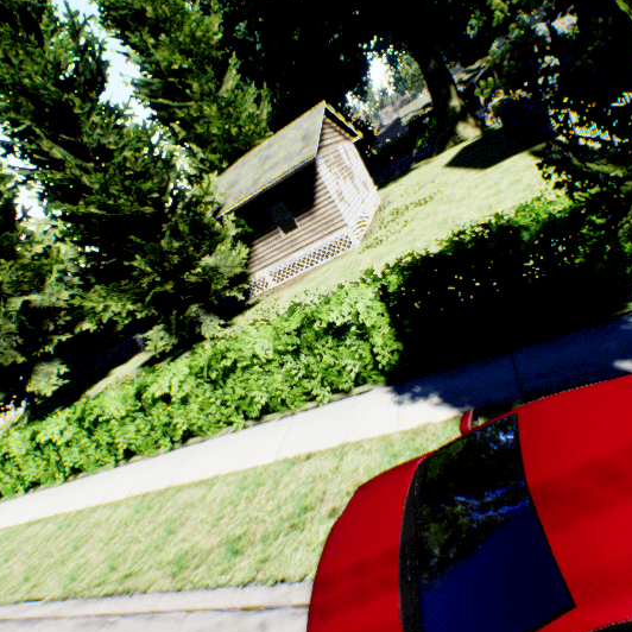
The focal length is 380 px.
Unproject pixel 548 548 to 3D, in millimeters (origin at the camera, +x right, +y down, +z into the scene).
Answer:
(1186, 1177, 1983)

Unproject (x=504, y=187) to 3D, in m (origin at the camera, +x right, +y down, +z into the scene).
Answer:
(6.80, -4.69, 13.38)

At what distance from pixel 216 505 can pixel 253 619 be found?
215 cm

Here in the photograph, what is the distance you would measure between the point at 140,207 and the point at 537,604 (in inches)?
621

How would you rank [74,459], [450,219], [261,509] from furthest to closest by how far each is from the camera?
[450,219] → [74,459] → [261,509]

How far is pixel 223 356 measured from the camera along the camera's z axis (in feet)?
24.6

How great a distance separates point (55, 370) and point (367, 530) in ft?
71.6

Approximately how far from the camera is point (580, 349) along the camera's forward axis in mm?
4937

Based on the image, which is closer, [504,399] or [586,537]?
[586,537]

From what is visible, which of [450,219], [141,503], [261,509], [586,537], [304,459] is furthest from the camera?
[450,219]

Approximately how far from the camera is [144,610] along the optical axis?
5342 mm

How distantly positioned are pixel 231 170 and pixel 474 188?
13.4 meters

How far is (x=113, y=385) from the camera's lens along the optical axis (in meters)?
19.8

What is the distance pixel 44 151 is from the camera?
45.4 ft

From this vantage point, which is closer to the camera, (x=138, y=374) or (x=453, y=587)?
(x=453, y=587)

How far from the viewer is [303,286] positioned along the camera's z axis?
16.5 meters

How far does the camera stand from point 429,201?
698 inches

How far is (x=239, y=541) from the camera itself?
536 centimetres

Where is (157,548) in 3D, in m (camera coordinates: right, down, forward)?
(-2.48, 3.61, 6.21)

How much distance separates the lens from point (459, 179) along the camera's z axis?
60.8 ft

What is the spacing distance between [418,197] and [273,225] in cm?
806

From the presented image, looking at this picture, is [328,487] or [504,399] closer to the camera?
[504,399]

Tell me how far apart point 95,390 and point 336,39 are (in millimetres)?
25176
